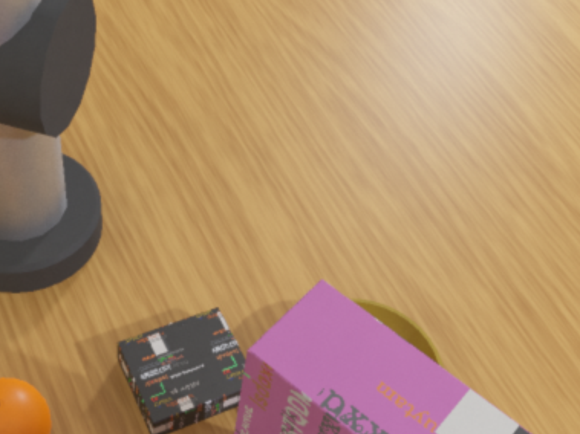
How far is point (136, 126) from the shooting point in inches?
34.27

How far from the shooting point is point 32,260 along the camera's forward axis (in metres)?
0.725

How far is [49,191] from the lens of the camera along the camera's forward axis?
714 millimetres

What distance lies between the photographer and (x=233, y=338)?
71.4cm

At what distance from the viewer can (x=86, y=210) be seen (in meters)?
0.761

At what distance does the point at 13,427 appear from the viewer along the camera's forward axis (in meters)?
0.620

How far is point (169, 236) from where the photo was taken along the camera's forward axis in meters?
0.798

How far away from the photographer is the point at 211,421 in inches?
27.53
